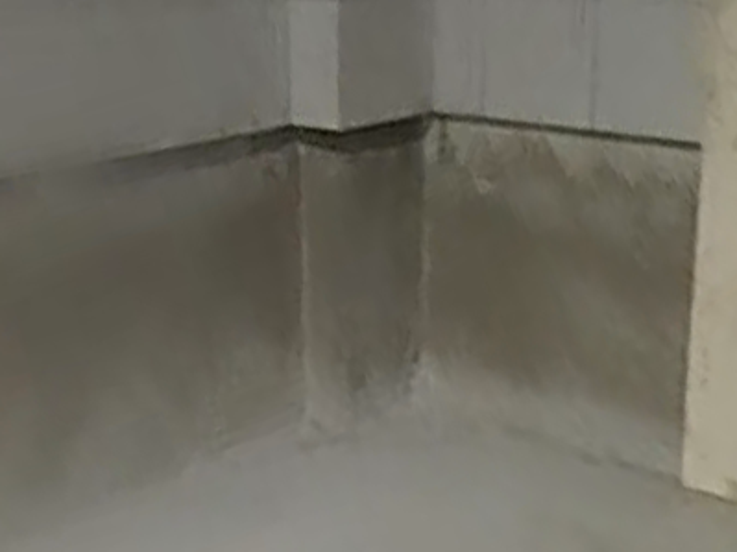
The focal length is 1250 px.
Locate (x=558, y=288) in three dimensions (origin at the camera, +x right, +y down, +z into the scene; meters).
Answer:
(0.235, 0.016, 1.556)

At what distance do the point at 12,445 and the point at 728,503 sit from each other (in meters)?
0.815

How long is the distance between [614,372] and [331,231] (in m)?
0.387

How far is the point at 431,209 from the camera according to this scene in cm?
155.8

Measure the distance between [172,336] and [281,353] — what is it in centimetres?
20.7

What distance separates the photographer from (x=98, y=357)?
4.824ft

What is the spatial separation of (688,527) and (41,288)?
76.9 cm

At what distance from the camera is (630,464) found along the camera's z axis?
4.956 ft

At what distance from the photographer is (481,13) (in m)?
1.425

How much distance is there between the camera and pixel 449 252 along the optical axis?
5.169 feet

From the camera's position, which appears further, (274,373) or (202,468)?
(274,373)

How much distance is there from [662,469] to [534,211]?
34.0 centimetres

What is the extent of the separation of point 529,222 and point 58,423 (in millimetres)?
619

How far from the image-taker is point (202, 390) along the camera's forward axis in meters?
1.487

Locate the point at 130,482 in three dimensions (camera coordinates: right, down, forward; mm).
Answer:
(-285, 247, 1496)

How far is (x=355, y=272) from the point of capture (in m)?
1.589

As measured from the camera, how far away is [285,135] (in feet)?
4.580

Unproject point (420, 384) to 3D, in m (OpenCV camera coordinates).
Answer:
(0.067, 0.142, 1.642)

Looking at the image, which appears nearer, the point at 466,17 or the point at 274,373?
the point at 466,17

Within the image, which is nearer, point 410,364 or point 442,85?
point 442,85

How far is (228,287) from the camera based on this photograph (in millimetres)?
1553
